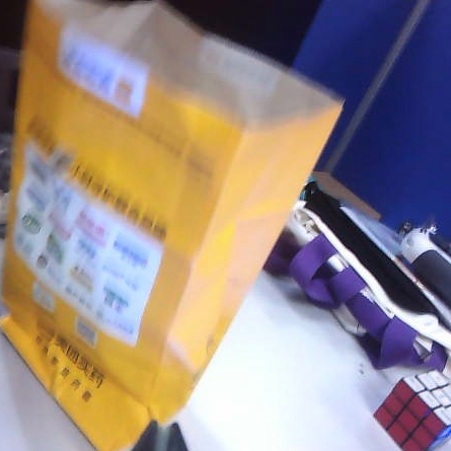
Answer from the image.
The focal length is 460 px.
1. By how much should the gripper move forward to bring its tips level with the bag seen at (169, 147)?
~14.0 centimeters
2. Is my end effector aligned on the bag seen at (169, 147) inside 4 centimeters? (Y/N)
Y
